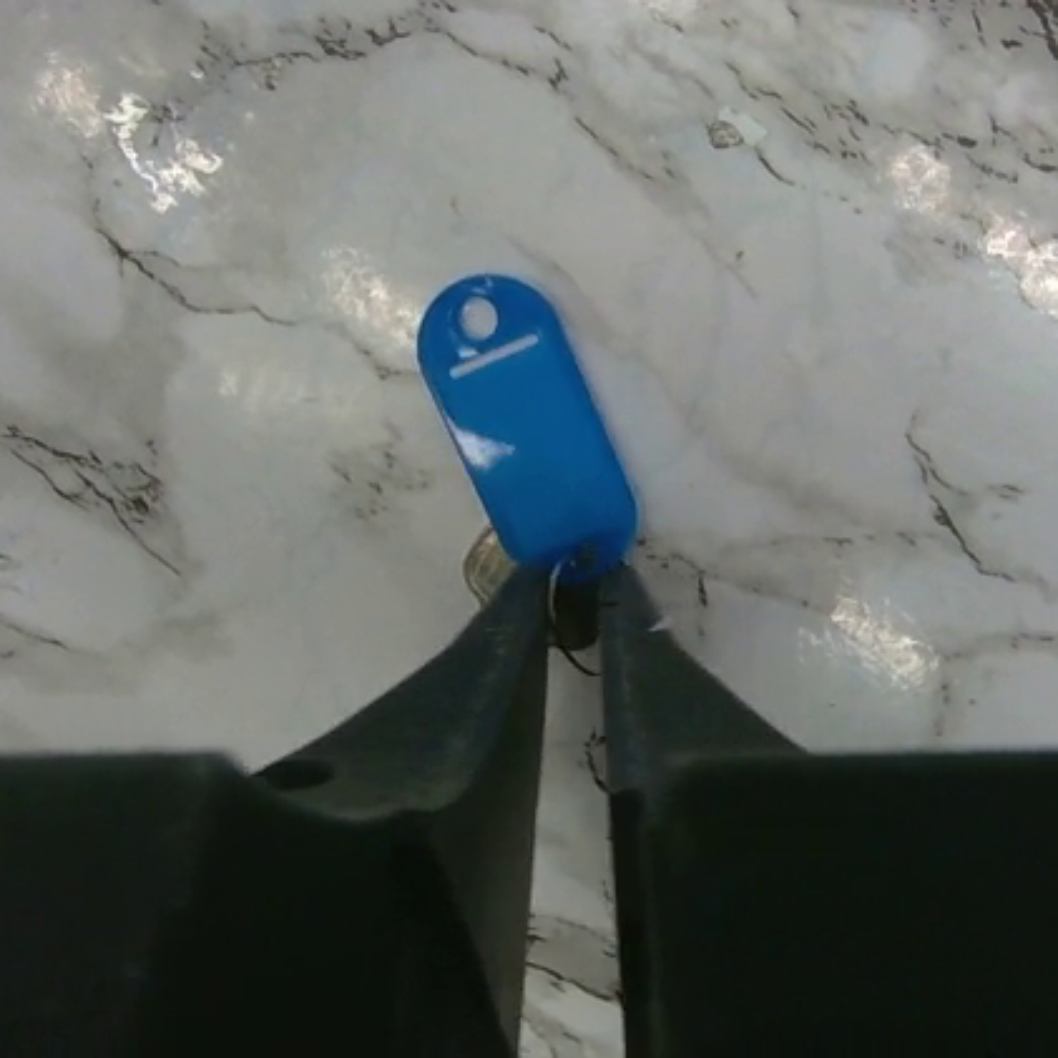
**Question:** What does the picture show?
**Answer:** A dark gripper is at a blue key tag on a shiny, marble-patterned surface.

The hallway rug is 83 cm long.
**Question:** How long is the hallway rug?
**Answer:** The hallway rug is 83 cm long.

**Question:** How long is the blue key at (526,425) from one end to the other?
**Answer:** 2 inches

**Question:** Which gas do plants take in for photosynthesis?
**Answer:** Carbon dioxide.

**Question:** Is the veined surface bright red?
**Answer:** No, it's white and grey.

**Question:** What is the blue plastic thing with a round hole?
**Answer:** It is a key tag.

